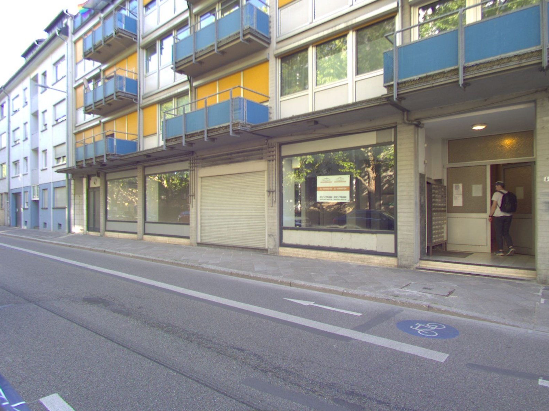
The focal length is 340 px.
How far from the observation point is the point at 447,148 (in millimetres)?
9735

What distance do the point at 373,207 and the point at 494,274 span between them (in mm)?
9540

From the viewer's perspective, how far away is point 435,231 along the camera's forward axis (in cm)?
840

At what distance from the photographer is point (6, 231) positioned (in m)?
25.9

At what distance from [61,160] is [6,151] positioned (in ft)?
47.4

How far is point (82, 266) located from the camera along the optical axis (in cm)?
963

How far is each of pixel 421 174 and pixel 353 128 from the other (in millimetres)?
1997

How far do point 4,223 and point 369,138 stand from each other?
121 ft

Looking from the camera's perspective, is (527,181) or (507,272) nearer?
(507,272)

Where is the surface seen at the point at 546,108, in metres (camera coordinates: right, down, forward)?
(4.91, -1.71, 6.38)

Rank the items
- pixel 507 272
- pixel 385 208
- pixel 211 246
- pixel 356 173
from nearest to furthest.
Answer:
pixel 507 272, pixel 211 246, pixel 356 173, pixel 385 208

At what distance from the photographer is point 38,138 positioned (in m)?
25.0

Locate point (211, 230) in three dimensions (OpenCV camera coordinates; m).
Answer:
(-2.32, 0.91, 12.51)

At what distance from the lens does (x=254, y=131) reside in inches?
383

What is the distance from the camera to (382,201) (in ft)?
54.4

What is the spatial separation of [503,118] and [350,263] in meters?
4.71

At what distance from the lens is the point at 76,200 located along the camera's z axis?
20695 millimetres

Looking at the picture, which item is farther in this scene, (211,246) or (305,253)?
(211,246)

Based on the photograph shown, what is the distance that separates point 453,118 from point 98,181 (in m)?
17.5

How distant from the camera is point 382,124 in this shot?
8388 millimetres

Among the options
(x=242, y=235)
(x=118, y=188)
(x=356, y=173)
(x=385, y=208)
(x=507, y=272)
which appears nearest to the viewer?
(x=507, y=272)

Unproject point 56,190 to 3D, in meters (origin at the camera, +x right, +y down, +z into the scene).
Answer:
(-14.85, -0.97, 22.81)

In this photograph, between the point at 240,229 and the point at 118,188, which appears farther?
the point at 118,188
